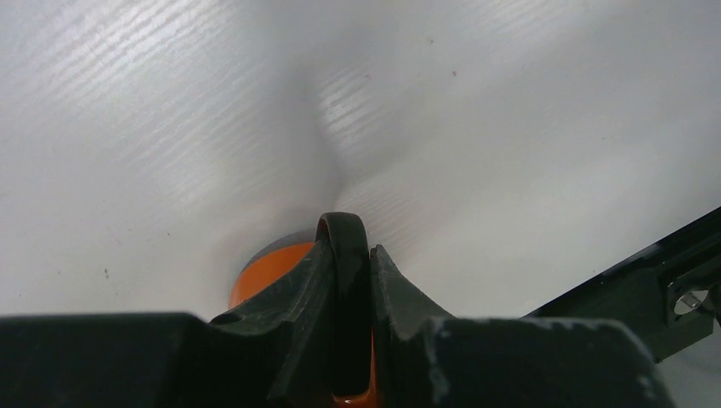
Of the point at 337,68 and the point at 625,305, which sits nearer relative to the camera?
the point at 337,68

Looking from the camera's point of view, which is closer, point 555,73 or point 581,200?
point 555,73

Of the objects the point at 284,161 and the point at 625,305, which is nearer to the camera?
the point at 284,161

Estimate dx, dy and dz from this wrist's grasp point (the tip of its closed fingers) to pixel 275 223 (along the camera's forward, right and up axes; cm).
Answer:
(3.1, -3.9, 0.9)

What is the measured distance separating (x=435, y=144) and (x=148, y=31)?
0.13m

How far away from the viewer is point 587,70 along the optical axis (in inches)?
7.00

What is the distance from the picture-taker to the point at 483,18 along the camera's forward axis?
0.505 feet

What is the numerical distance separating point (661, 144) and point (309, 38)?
21.0 cm

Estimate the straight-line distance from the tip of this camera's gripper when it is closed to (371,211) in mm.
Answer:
43

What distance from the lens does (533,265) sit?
0.789ft

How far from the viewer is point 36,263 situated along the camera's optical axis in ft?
0.53

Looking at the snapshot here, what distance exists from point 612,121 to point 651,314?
0.641 feet

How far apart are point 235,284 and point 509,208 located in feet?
0.51

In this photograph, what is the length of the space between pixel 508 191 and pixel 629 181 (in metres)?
0.09

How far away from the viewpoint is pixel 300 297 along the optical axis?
89 mm

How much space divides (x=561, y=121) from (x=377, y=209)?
10.6 cm

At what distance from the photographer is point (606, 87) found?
18.5 cm

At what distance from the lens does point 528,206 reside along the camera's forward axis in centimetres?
21.3

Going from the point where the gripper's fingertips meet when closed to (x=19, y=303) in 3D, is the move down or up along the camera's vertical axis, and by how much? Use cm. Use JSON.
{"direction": "down", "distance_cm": 2.8}

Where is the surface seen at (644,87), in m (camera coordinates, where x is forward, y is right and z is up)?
(0.190, 0.146, 0.063)

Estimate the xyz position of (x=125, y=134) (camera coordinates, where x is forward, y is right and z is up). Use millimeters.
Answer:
(144, -95, 29)

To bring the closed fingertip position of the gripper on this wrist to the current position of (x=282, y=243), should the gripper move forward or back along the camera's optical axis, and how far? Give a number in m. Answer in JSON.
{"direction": "forward", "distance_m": 0.037}

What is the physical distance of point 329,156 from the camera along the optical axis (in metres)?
0.17

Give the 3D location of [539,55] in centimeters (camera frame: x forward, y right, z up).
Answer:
(16.8, 8.0, 7.0)

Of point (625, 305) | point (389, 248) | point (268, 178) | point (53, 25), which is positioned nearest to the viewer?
point (53, 25)

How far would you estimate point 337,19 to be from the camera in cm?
14.1

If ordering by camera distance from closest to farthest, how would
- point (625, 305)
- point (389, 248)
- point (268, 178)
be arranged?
point (268, 178)
point (389, 248)
point (625, 305)
